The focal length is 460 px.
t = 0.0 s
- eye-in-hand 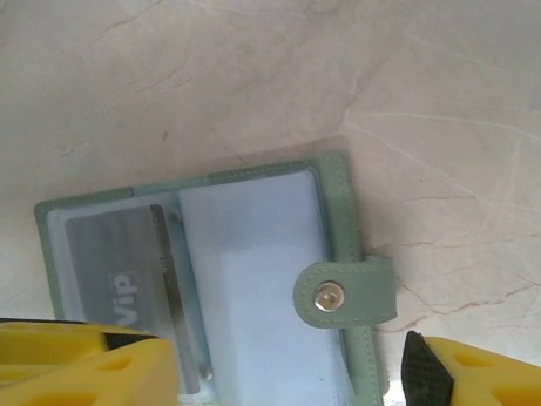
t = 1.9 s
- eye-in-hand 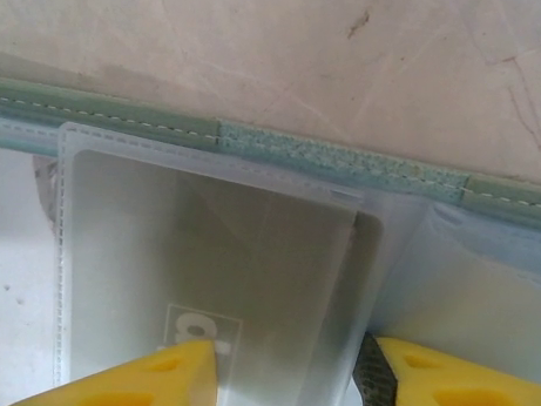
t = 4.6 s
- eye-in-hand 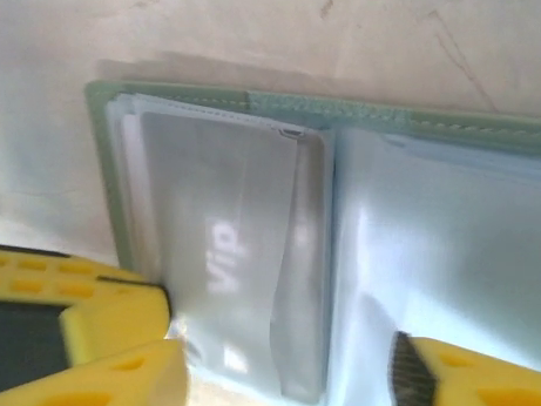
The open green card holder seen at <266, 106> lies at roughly 11.9 cm from the camera.
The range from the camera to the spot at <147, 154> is 14.6 cm.
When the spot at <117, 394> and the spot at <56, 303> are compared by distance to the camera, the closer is the spot at <117, 394>.
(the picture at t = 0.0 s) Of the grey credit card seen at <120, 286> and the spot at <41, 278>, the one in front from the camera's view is the grey credit card seen at <120, 286>.
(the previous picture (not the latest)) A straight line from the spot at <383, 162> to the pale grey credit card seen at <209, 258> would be 3.8 cm long.
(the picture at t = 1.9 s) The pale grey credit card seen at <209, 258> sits 9.1 cm from the camera.
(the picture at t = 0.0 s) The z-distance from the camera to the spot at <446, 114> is 16.0 cm.
